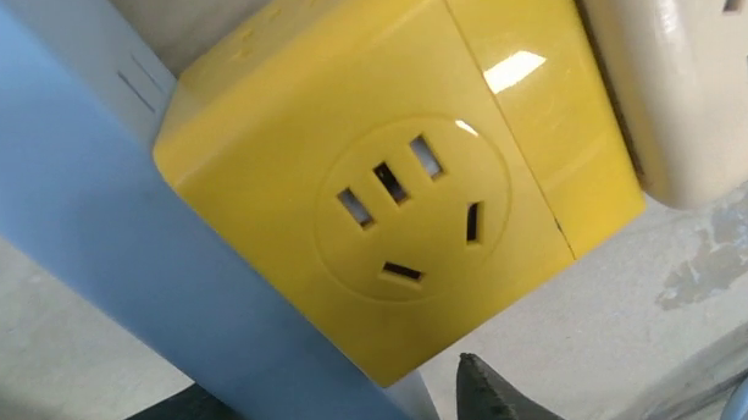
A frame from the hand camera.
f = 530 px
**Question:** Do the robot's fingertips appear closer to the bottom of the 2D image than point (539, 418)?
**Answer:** no

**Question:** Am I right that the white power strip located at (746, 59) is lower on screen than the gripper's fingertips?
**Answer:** no

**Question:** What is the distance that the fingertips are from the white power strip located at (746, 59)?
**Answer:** 0.110 m

